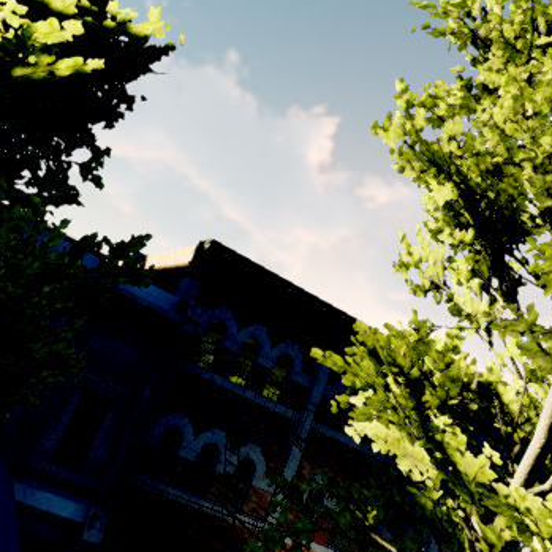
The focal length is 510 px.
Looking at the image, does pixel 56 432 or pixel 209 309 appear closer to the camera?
pixel 56 432

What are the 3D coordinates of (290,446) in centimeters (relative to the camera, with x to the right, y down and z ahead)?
(20, 391, 1260)

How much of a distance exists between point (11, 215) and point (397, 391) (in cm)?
752

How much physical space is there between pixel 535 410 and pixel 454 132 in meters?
5.53

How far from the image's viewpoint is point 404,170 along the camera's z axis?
10466 mm

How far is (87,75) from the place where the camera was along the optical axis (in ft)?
19.8

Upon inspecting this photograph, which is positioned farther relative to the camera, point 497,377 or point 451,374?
point 497,377

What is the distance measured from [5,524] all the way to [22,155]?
487 centimetres

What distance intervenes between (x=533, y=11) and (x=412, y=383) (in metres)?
6.67

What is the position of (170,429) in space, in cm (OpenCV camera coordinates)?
(-242, 330, 1131)

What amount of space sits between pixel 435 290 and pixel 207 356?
20.1 ft

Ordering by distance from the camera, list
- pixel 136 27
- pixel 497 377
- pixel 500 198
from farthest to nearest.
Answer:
pixel 497 377
pixel 500 198
pixel 136 27

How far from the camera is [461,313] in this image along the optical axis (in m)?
12.9

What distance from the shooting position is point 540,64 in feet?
30.9

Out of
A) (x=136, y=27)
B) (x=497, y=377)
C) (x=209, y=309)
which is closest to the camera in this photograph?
(x=136, y=27)

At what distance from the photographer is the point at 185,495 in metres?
11.2

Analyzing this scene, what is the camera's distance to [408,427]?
27.1ft

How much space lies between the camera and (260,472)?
12.2 m

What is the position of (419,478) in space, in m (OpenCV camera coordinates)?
(2.32, 3.34, 9.50)

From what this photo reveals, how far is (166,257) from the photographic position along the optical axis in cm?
1399

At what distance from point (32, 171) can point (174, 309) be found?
151 inches

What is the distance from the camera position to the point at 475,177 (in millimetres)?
8963

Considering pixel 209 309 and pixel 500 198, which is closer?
pixel 500 198
